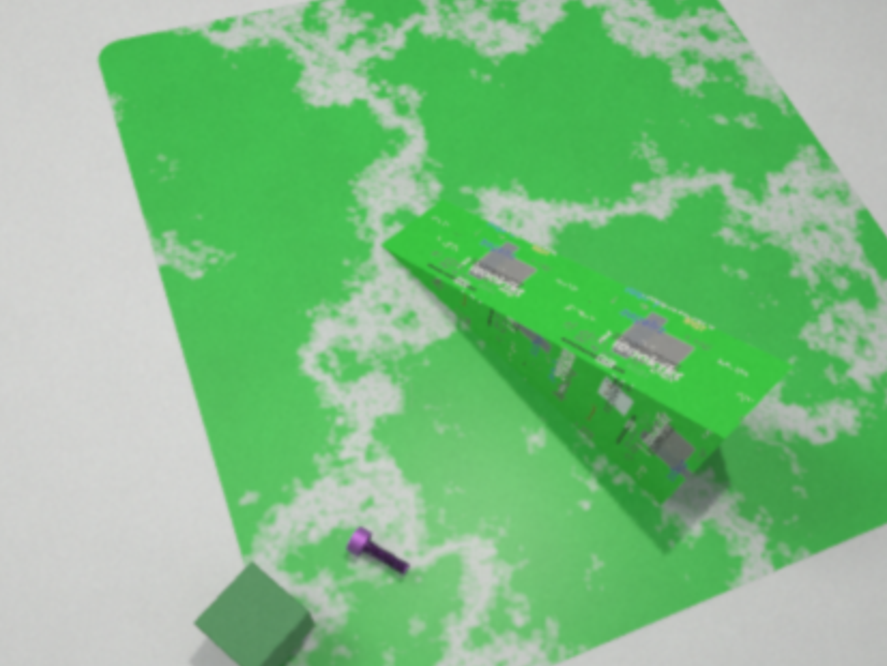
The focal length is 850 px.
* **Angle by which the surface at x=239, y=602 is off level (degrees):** 0
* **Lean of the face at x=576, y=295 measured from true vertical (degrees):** 66
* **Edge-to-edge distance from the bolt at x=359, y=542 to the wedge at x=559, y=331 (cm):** 9.6
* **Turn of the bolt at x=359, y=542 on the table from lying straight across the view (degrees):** 30
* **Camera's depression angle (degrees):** 61
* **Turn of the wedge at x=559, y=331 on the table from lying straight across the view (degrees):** 46
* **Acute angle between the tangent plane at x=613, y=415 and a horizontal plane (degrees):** 90
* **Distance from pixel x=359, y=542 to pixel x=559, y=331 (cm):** 11.7
